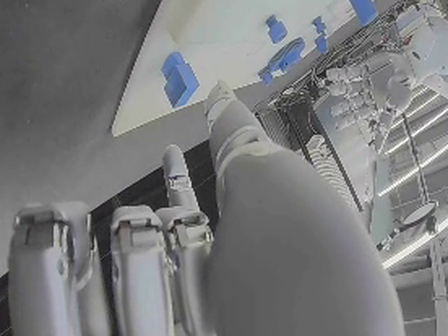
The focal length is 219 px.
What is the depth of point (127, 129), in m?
0.195
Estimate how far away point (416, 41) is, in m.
0.275
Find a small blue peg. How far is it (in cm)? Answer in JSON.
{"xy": [177, 78], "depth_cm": 13.4}
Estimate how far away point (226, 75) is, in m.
0.243
